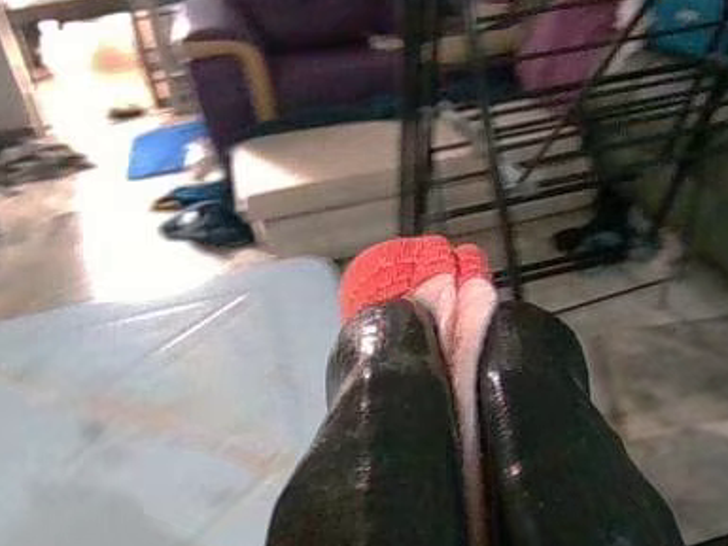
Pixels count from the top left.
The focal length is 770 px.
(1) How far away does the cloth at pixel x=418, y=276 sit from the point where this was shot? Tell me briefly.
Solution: It's 102 mm away.
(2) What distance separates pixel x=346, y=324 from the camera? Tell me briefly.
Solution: I'd say 95 mm.
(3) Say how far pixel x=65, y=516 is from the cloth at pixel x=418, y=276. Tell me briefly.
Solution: Somewhere around 236 mm.
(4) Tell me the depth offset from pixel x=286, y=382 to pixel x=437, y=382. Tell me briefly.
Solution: Something like -267 mm.
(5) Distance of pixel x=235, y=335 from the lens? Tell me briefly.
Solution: 379 mm from the camera.
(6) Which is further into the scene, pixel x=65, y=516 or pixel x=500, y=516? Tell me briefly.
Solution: Pixel x=65, y=516 is more distant.
